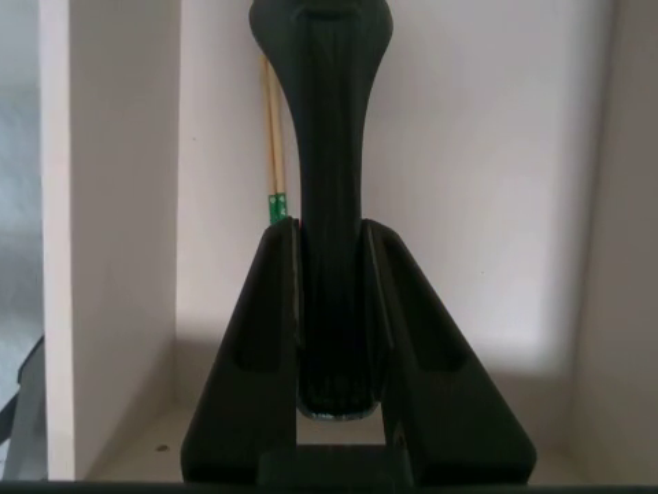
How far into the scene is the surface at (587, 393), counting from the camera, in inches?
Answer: ~13.4 in
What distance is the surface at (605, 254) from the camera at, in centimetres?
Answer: ~32.6 cm
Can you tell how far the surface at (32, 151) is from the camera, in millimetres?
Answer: ~818 mm
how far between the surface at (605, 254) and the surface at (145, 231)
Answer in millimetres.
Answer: ~329 mm
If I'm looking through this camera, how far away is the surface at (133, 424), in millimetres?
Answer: ~323 mm
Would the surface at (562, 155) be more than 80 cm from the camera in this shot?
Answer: nope
